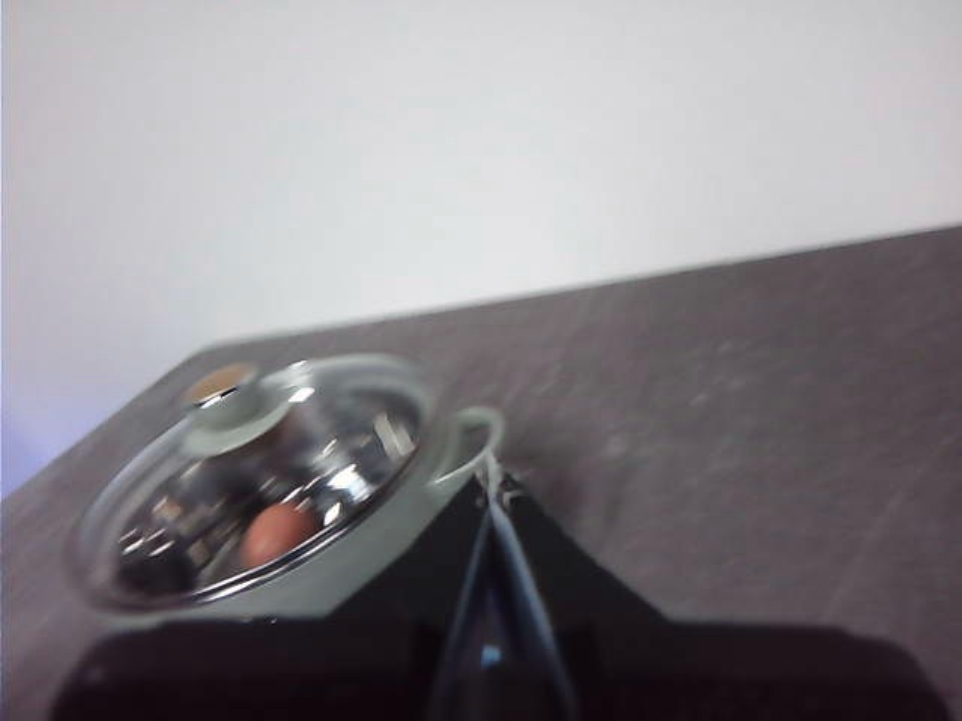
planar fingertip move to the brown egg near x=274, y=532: left 6 inches, down 8 inches
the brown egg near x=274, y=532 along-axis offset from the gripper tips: 10 inches
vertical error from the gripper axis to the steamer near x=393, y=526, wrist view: down 5 inches
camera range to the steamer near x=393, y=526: 14 inches
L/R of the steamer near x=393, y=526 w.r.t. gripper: left
